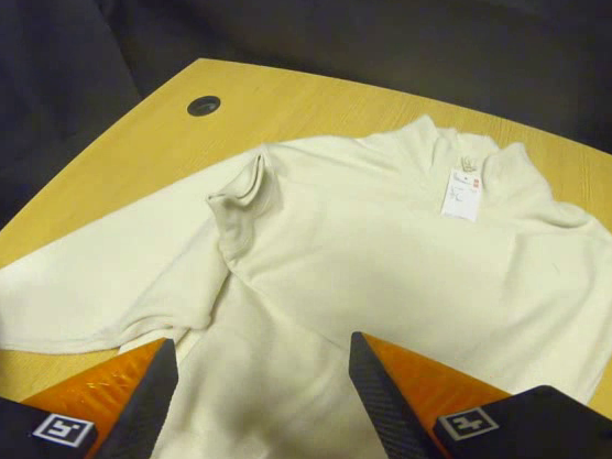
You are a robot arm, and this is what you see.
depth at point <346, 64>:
49 cm
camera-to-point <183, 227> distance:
37 cm
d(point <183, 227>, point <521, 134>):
46 cm
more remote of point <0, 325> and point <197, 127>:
point <197, 127>
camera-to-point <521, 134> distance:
41 cm
